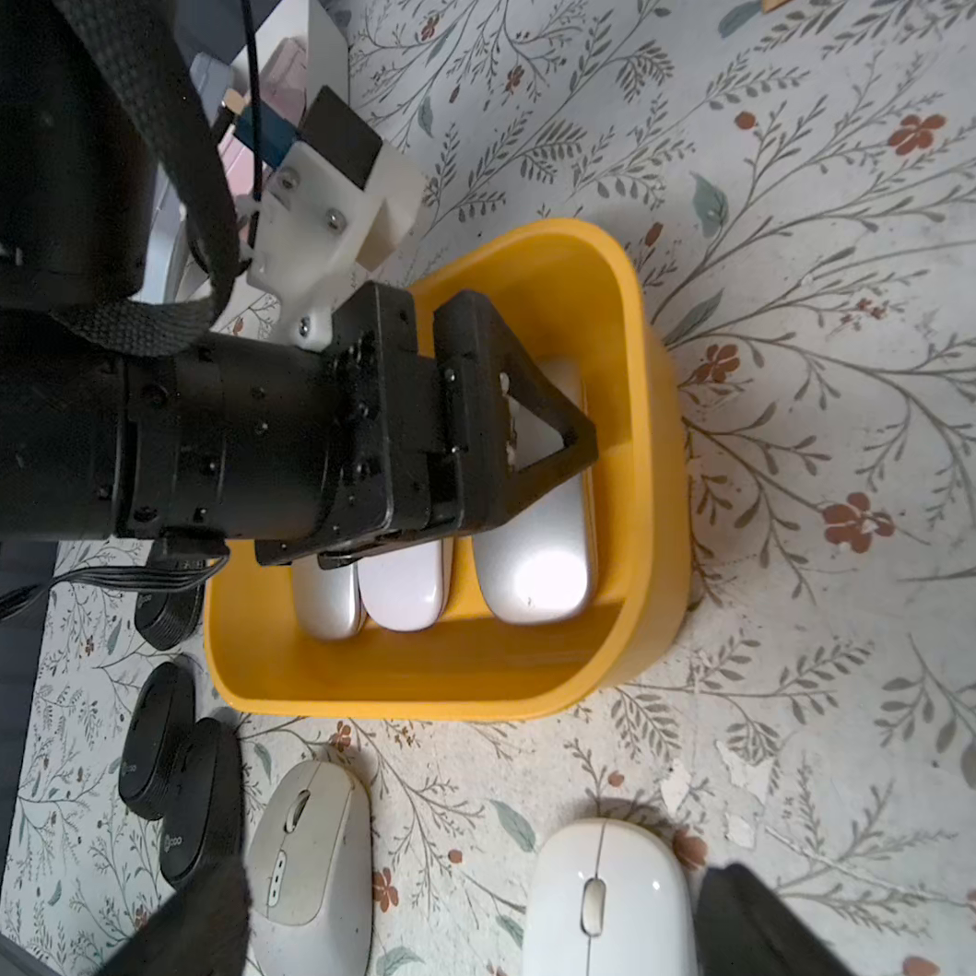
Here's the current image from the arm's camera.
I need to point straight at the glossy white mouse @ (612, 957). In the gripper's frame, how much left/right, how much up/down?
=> 1.7in right; 4.5in down
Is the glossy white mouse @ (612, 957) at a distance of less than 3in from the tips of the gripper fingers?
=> no
